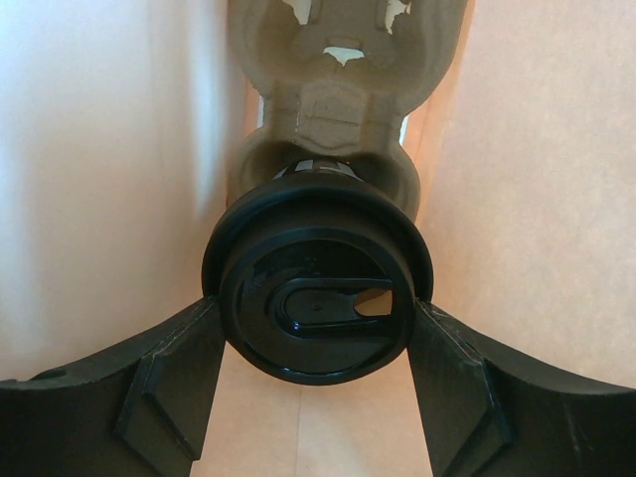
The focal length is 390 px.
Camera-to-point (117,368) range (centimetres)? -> 7.4 cm.
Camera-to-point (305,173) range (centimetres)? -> 13.4 cm.
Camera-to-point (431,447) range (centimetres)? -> 10.7 cm.
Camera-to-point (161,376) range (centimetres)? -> 8.3 cm.
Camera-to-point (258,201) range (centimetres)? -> 13.1 cm.
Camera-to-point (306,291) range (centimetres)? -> 13.6 cm.
